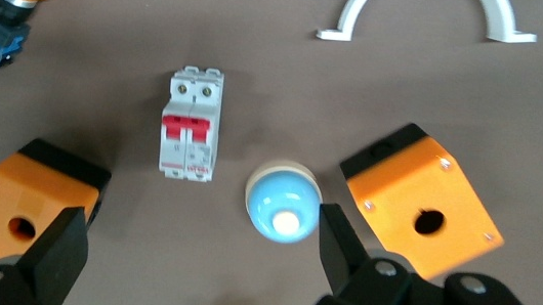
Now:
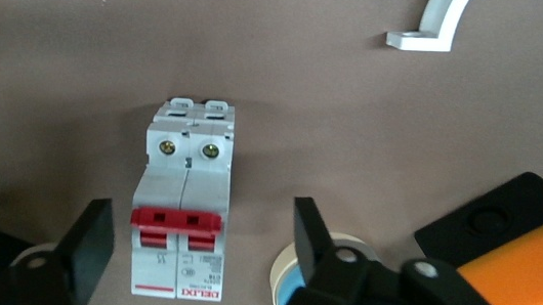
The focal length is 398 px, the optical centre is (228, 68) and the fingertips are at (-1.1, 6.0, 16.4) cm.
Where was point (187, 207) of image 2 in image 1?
[192, 116]
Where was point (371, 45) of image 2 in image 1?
[308, 36]
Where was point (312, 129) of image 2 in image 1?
[272, 89]
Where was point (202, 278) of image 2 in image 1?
[199, 160]
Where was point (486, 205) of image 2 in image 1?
[382, 142]
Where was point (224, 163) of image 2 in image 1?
[214, 99]
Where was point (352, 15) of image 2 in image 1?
[297, 18]
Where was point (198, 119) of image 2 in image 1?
[200, 75]
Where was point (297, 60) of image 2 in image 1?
[263, 46]
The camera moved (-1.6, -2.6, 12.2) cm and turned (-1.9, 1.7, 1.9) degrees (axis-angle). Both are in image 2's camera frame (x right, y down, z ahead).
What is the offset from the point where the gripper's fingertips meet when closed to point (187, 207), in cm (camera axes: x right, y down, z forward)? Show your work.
Same point in image 1: (192, 116)
Lens distortion: small
With the camera's turn undone = (192, 116) rotated by (1.9, -1.7, -1.9) degrees = (182, 104)
Disparity in y = 104 − 207 = -103 px
Pixels from centre = 104 − 68 = 36 px
Depth = (focal length × move down − pixels from centre × move ahead) ÷ disparity = (398 × (-2.6) − 36 × 12.2) ÷ (-103) = (-1034.8 − 439.2) ÷ (-103) = -1474 ÷ (-103) = 14.3 cm
Right of the camera = (x − centre x) × depth ÷ focal length = (187 − 228) × 14.3 ÷ 398 = -1.5 cm
Down from the camera = (y − centre y) × depth ÷ focal length = (207 − 68) × 14.3 ÷ 398 = 5.0 cm
From the fingertips = (right, down, depth) − fingertips = (-1.5, 5.0, 14.3) − (-1.1, 6.0, 16.4) = (-0.4, -1.0, -2.1) cm
Is that point where the fingertips would close? maybe
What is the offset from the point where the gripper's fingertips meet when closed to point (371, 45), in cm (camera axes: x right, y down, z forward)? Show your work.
Same point in image 1: (308, 36)
Lens distortion: small
With the camera's turn undone = (308, 36) rotated by (1.9, -1.7, -1.9) degrees = (295, 20)
Disparity in x = 295 − 371 = -76 px
Pixels from centre = 295 − 228 = 67 px
Depth = (focal length × move right − pixels from centre × move ahead) ÷ disparity = (398 × (-1.6) − 67 × 12.2) ÷ (-76) = (-636.8 − 817.4) ÷ (-76) = -1454.2 ÷ (-76) = 19.1 cm
Right of the camera = (x − centre x) × depth ÷ focal length = (371 − 228) × 19.1 ÷ 398 = 6.9 cm
Down from the camera = (y − centre y) × depth ÷ focal length = (45 − 68) × 19.1 ÷ 398 = -1.1 cm
From the fingertips = (right, down, depth) − fingertips = (6.9, -1.1, 19.1) − (-1.1, 6.0, 16.4) = (8.0, -7.1, 2.7) cm
Is that point where the fingertips would close? no
